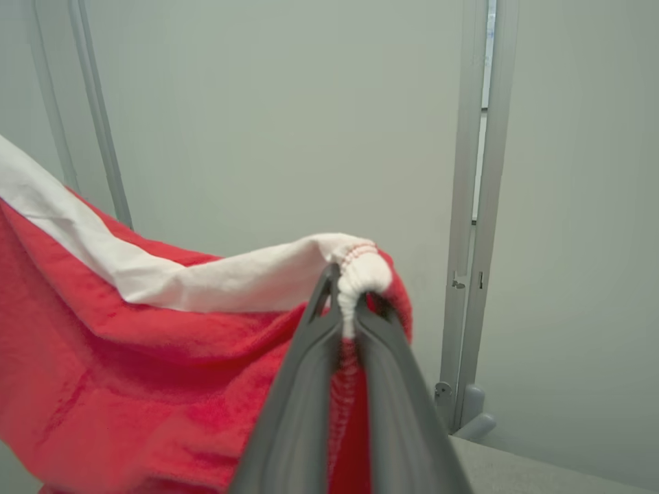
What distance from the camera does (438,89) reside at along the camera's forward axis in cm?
45.5

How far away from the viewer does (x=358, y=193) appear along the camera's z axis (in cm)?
55.9

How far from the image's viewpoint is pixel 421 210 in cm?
51.4

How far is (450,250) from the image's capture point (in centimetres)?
50.2

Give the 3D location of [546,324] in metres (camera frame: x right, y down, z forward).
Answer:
(0.299, 0.108, 0.454)

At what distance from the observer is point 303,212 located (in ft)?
2.045

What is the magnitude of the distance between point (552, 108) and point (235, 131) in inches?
20.32

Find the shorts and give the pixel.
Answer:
(106, 357)

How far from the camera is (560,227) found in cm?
41.9

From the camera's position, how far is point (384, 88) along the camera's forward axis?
1.617 feet

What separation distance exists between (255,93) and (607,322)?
642 mm

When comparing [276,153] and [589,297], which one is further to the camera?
[276,153]

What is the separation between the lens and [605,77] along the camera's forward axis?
14.13 inches

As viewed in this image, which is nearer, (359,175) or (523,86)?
(523,86)

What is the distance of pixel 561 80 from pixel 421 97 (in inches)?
6.62

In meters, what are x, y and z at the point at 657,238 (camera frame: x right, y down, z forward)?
(0.376, -0.010, 0.366)

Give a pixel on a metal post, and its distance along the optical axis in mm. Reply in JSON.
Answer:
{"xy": [491, 192], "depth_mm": 455}

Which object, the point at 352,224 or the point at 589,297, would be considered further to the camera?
the point at 352,224

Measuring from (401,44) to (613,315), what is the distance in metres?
0.456
